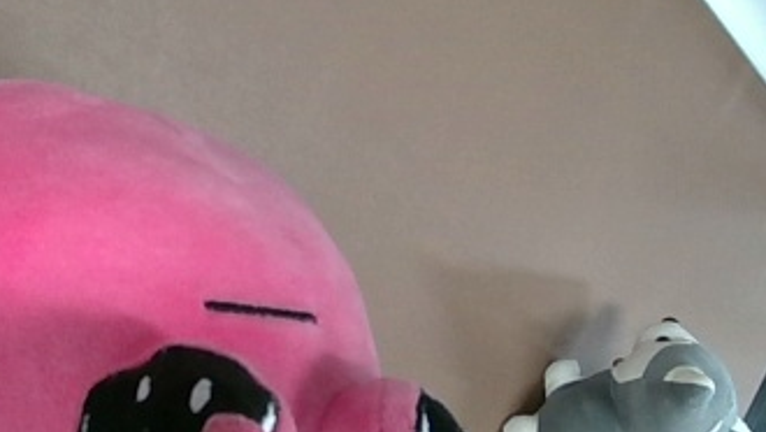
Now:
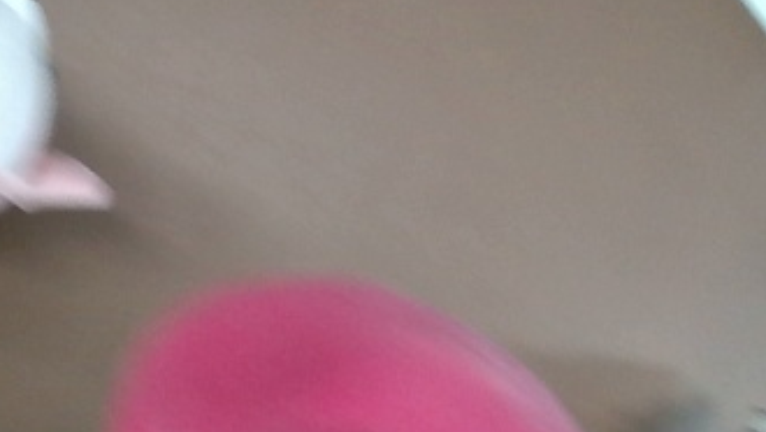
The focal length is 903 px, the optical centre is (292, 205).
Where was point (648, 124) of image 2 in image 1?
[547, 35]
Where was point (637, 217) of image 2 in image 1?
[539, 128]
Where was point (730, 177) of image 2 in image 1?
[628, 89]
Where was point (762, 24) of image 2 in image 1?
out of view
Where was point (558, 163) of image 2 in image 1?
[459, 74]
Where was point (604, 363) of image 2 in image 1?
[513, 274]
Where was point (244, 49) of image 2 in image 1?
out of view
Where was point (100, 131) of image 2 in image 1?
out of view
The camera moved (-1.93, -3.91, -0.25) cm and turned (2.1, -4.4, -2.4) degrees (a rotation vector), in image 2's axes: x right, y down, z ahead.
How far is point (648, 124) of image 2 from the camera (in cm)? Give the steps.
In image 1: (547, 35)
Lens distortion: small
With the camera's turn undone = (547, 35) rotated by (-2.1, 4.4, 2.4) degrees = (628, 78)
Disparity in y = 78 - 124 = -46 px
Pixels from centre = 78 - 205 = -127 px
Depth = (focal length * move down - pixels from centre * move ahead) / disparity = (903 * (-3.91) - (-127) * (-0.25)) / (-46) = (-3530.73 - 31.75) / (-46) = -3562.48 / (-46) = 77.4 cm
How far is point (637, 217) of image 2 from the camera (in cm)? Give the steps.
In image 1: (539, 128)
Lens distortion: small
With the camera's turn undone = (539, 128) rotated by (-2.1, 4.4, 2.4) degrees = (617, 172)
Disparity in y = 172 - 217 = -45 px
Pixels from centre = 172 - 205 = -33 px
Depth = (focal length * move down - pixels from centre * move ahead) / disparity = (903 * (-3.91) - (-33) * (-0.25)) / (-45) = (-3530.73 - 8.25) / (-45) = -3538.98 / (-45) = 78.6 cm
